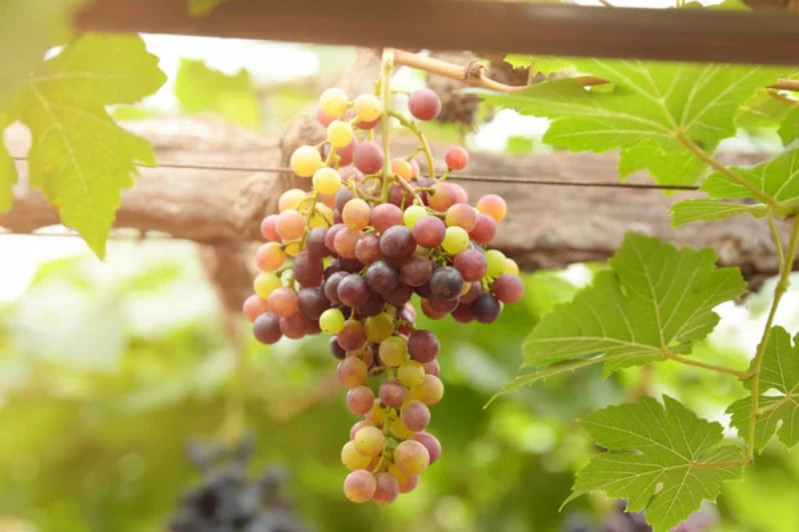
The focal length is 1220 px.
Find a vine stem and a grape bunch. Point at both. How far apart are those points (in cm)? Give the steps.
Vine stem: at (385, 120), depth ~ 67.7 cm
Grape bunch: at (380, 276), depth ~ 63.3 cm
Offset in the image plane ~ 8.6 cm
Depth offset = 67.7 - 63.3 = 4.4 cm
Total distance = sqrt(offset in the image plane**2 + depth offset**2) = sqrt(8.6**2 + 4.4**2) = 9.7 cm
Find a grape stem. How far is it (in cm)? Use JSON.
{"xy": [421, 140], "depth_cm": 69.0}
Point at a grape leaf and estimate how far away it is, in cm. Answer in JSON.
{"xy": [643, 112], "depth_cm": 63.5}
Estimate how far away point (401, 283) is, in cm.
64.8
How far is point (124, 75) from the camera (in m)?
0.683
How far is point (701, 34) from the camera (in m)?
0.479
